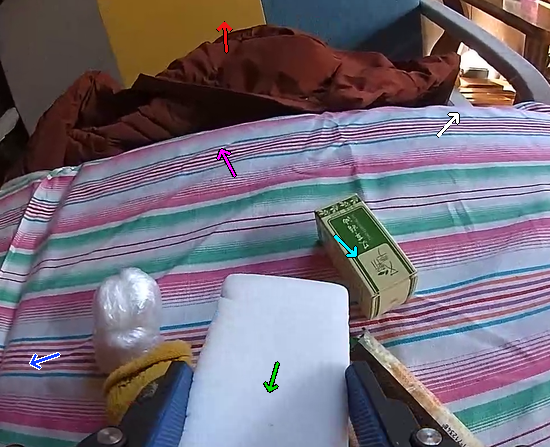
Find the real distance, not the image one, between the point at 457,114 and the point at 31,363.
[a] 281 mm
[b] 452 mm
[b] 452 mm
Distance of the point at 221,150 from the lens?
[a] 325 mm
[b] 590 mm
[a] 325 mm
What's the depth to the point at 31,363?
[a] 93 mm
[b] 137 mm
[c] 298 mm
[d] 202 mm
[d] 202 mm
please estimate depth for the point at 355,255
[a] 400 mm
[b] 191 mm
[b] 191 mm
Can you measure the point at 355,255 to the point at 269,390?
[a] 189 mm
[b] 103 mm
[b] 103 mm
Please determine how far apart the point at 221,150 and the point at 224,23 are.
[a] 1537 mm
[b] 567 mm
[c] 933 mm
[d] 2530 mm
[b] 567 mm
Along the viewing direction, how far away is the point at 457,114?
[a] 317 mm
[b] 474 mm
[a] 317 mm
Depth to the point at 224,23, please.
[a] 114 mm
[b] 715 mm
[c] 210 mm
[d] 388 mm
[b] 715 mm
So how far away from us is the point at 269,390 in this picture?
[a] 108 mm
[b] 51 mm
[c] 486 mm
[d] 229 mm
[a] 108 mm
